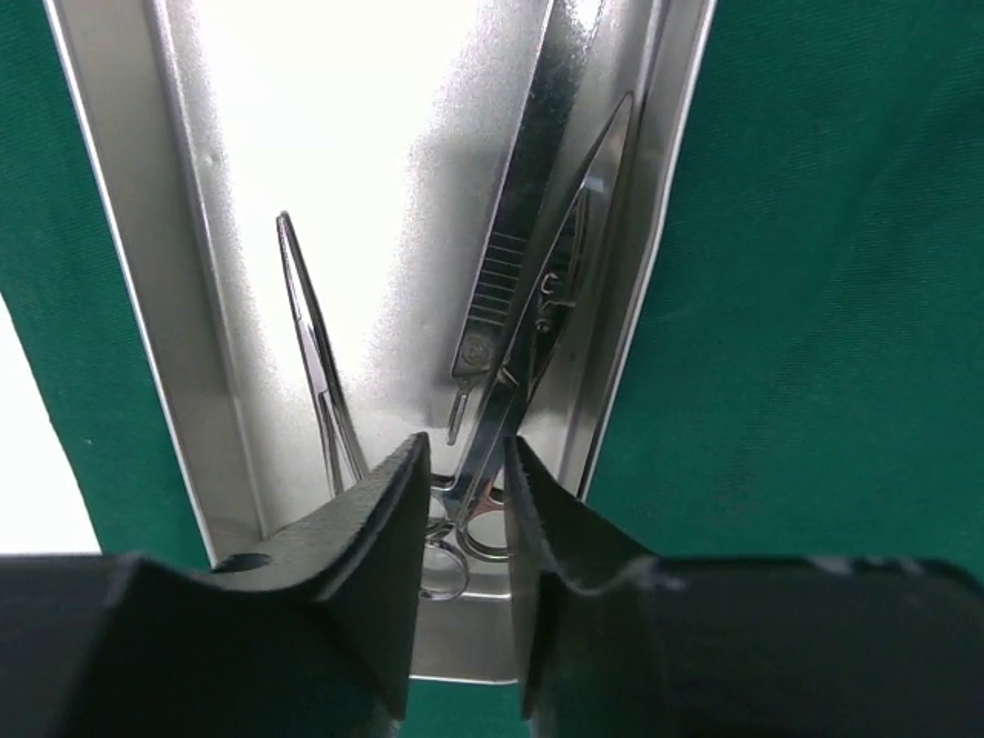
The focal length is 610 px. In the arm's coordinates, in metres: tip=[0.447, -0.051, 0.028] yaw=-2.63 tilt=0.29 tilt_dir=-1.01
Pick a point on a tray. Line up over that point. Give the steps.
Tray: pixel (369, 139)
Spot straight below the gripper: (470, 424)
Gap right in the image ~ -0.018 m
Gap up in the image ~ 0.071 m
Image right, in the arm's axes = (cos(yaw), sin(yaw)) = (cos(-2.63), sin(-2.63)) = (-0.872, -0.490)
Image up, in the arm's axes = (-sin(yaw), cos(yaw)) = (0.490, -0.872)
Move = gap right * image right + gap up * image up = -0.018 * (-0.872, -0.490) + 0.071 * (0.490, -0.872) = (0.050, -0.053) m
New position = tip + move = (0.447, -0.051) + (0.050, -0.053) = (0.497, -0.104) m
Distance to move = sqrt(0.050**2 + (-0.053)**2) = 0.073 m
Lined up already (within 0.02 m)? 0.073 >= 0.02, so no
